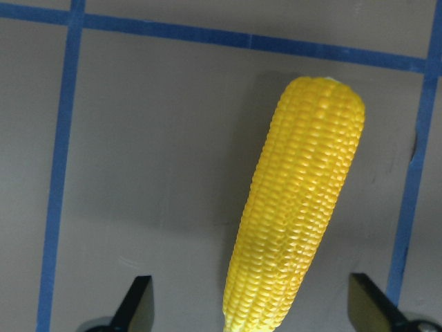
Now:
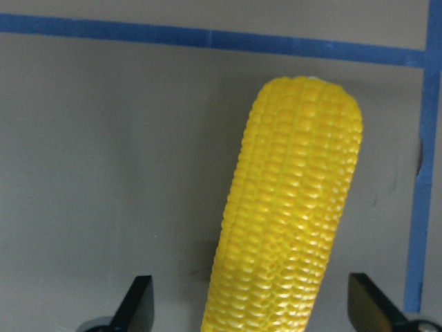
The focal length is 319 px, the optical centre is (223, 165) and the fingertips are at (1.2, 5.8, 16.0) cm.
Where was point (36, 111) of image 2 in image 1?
[113, 92]
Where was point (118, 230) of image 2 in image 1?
[169, 188]
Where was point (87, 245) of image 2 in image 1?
[145, 198]
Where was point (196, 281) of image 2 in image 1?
[226, 229]
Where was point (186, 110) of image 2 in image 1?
[227, 97]
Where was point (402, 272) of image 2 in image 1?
[391, 238]
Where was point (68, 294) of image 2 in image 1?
[129, 233]
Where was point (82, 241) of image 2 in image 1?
[142, 194]
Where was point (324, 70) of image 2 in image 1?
[341, 70]
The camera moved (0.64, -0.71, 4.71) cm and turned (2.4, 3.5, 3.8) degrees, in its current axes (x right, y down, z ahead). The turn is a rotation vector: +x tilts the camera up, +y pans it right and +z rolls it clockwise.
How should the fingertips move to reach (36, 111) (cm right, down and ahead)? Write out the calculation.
Match in image 1: (113, 92)
Lens distortion: small
Corrected for the turn = (113, 92) rotated by (-2.4, -3.5, -3.8) degrees = (87, 113)
Disparity in x = 87 − 36 = 51 px
Pixels from centre = 87 − 223 = -136 px
Depth = (focal length × move right − pixels from centre × move ahead) / disparity = (319 × 0.64 − (-136) × 4.71) / 51 = (204.16 − (-640.56)) / 51 = 844.72 / 51 = 16.6 cm
Right of the camera = (x − centre x) × depth / focal length = (36 − 223) × 16.6 / 319 = -9.7 cm
Down from the camera = (y − centre y) × depth / focal length = (111 − 165) × 16.6 / 319 = -2.8 cm
Offset = (right, down, depth) − fingertips = (-9.7, -2.8, 16.6) − (1.2, 5.8, 16.0) = (-10.9, -8.6, 0.6) cm
Between the fingers? no
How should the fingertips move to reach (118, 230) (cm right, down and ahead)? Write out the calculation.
Match in image 1: (169, 188)
Lens distortion: small
Corrected for the turn = (169, 188) rotated by (-2.4, -3.5, -3.8) degrees = (151, 206)
Disparity in x = 151 − 118 = 33 px
Pixels from centre = 151 − 223 = -72 px
Depth = (focal length × move right − pixels from centre × move ahead) / disparity = (319 × 0.64 − (-72) × 4.71) / 33 = (204.16 − (-339.12)) / 33 = 543.28 / 33 = 16.5 cm
Right of the camera = (x − centre x) × depth / focal length = (118 − 223) × 16.5 / 319 = -5.4 cm
Down from the camera = (y − centre y) × depth / focal length = (230 − 165) × 16.5 / 319 = 3.4 cm
Offset = (right, down, depth) − fingertips = (-5.4, 3.4, 16.5) − (1.2, 5.8, 16.0) = (-6.6, -2.4, 0.5) cm
Between the fingers? no
